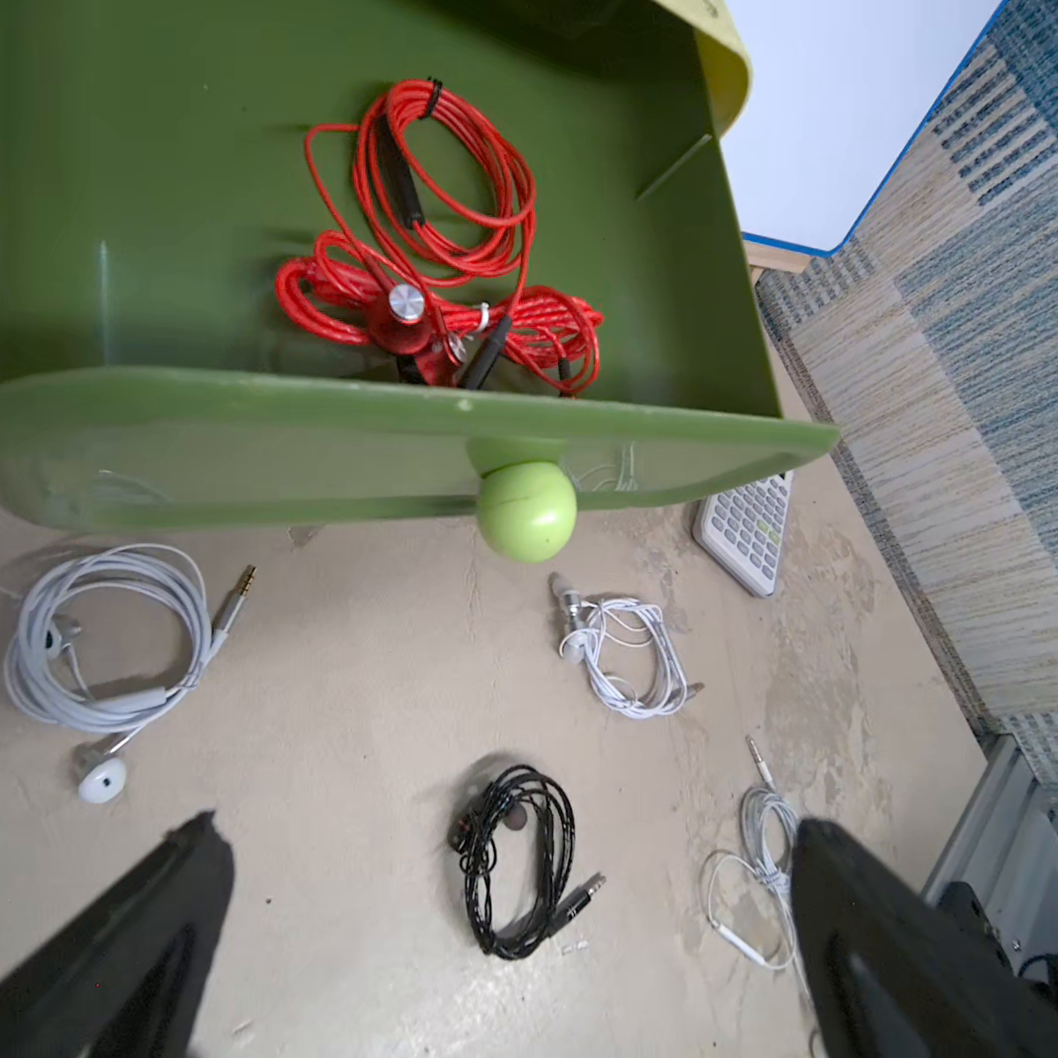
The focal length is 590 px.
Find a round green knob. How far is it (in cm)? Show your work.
Position in the image: (529, 504)
Edges: (477, 512), (576, 512)
Span in pixels = 576 - 477 = 99 px
Actual span ≈ 2.3 cm
Depth = focal length × actual span / span in pixels = 590 × 2.3 / 99 = 13.7 cm
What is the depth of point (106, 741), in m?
0.220
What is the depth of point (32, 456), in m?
0.086
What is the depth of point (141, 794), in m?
0.219
